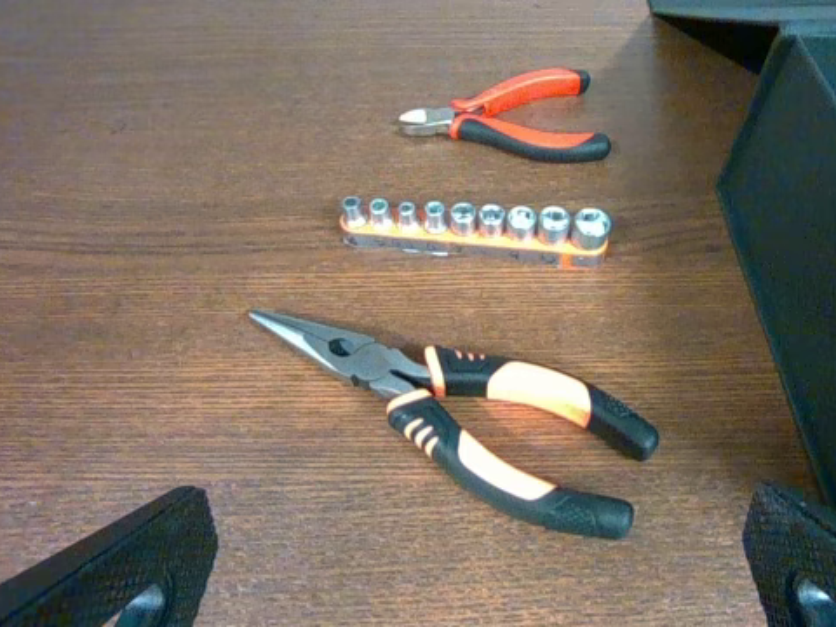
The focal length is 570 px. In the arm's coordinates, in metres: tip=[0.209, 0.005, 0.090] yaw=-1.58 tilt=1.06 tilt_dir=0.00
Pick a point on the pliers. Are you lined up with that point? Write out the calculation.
Pliers: pixel (457, 373)
Going straight down, the gripper lands at: (485, 603)
Error right in the image ≈ -0.011 m
Error up in the image ≈ 0.075 m
Image right, in the arm's axes = (cos(yaw), sin(yaw)) = (cos(-1.58), sin(-1.58)) = (-0.009, -1.000)
Image up, in the arm's axes = (-sin(yaw), cos(yaw)) = (1.000, -0.009)
Move = error right × image right + error up × image up = -0.011 × (-0.009, -1.000) + 0.075 × (1.000, -0.009) = (0.075, 0.010) m
New position = tip + move = (0.209, 0.005) + (0.075, 0.010) = (0.284, 0.015) m
Distance to move = √(0.075² + 0.010²) = 0.076 m
Lined up (within 0.02 m)? 0.076 ≥ 0.02, so no
